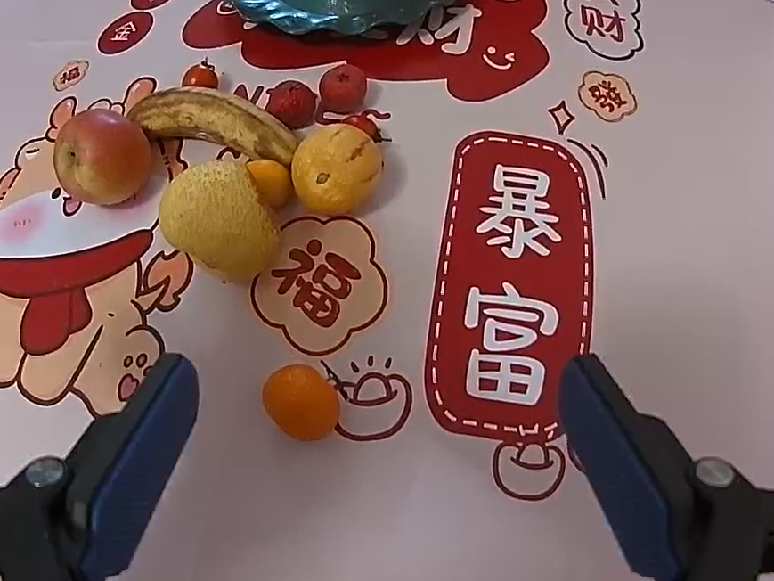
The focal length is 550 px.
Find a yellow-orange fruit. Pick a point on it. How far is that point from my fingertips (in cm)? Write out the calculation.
Where the fingertips would meet: at (382, 362), depth ≈ 12.9 cm
Yellow-orange fruit: at (337, 167), depth ≈ 30.5 cm
Ahead = object depth − fingertip depth = 30.5 − 12.9 = 17.6 cm
Right of the fingertips ≈ -2.4 cm
Down from the fingertips ≈ -6.2 cm
Distance = √(ahead² + right² + down²) = √(17.6² + (-2.4)² + (-6.2)²) = 18.8 cm
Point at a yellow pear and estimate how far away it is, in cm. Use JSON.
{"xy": [221, 219], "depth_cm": 26.9}
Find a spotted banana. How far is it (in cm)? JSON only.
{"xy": [216, 121], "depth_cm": 35.0}
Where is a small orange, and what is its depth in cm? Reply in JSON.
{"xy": [298, 402], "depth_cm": 25.1}
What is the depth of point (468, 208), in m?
0.342
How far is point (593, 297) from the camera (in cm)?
30.7
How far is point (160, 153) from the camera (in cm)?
37.4
